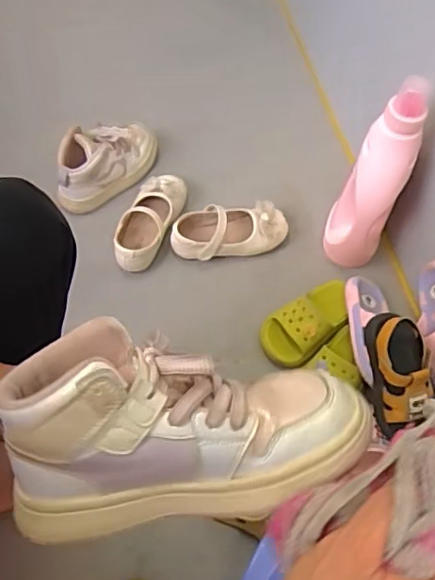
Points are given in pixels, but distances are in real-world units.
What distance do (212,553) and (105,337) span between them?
19.18 inches

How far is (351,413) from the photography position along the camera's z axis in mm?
302

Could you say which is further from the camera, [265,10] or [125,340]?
[265,10]

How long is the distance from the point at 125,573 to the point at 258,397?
0.483 meters

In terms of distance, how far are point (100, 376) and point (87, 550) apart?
52.6 cm

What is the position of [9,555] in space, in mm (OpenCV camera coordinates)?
(-259, 332, 688)

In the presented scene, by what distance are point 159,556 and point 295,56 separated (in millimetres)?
900

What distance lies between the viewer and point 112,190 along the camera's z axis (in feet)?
3.066

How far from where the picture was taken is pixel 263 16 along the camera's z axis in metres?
1.175

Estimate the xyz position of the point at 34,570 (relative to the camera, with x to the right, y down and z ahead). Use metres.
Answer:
(-0.224, 0.344, 0.677)

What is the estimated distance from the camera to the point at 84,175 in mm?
887

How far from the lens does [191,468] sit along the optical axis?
0.958ft

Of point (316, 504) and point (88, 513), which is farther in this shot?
point (88, 513)

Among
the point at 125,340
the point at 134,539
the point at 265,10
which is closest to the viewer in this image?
the point at 125,340

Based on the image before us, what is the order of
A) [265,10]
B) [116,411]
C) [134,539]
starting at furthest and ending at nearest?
[265,10]
[134,539]
[116,411]

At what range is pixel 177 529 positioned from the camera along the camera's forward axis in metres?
0.707

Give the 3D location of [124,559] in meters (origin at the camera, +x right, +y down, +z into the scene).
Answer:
(-0.115, 0.334, 0.687)

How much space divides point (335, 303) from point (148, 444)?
0.631 meters

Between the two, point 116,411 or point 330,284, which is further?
point 330,284

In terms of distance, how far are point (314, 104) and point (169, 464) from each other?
956mm

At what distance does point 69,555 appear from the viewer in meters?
0.688

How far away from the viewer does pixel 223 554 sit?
0.688 meters

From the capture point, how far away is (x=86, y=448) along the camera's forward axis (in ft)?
0.904
